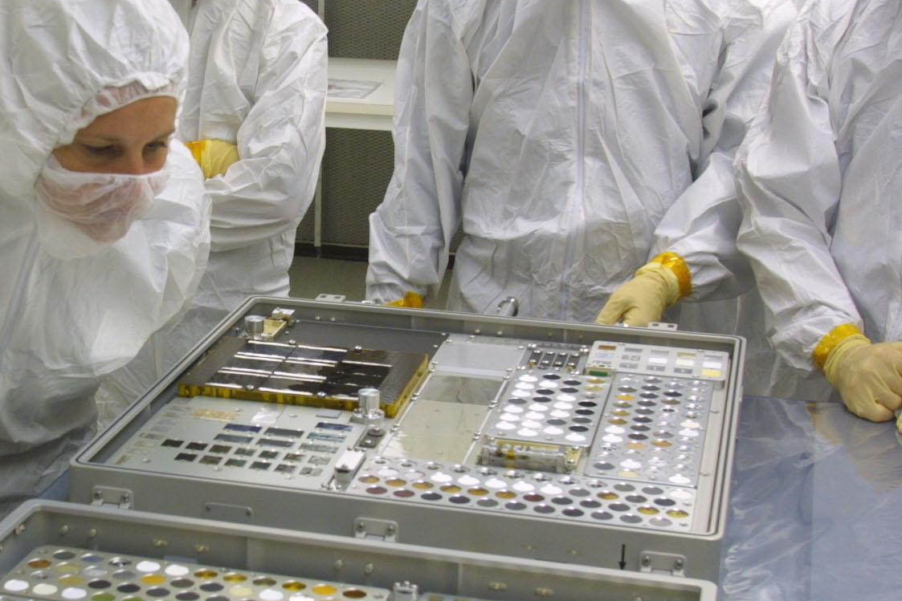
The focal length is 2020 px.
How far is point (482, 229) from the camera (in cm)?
261.9
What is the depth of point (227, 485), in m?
1.845
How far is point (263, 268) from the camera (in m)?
2.845
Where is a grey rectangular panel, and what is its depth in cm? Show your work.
Position in the image: (445, 434)
Edges: (107, 428), (732, 449)
Apparent size = √((732 − 107)² + (449 − 428)²) = 625 px
Physical size ≈ 59.9 cm
Distance from the camera = focal length × physical size ÷ apparent size = 2020 × 59.9 ÷ 625 = 193.6 cm
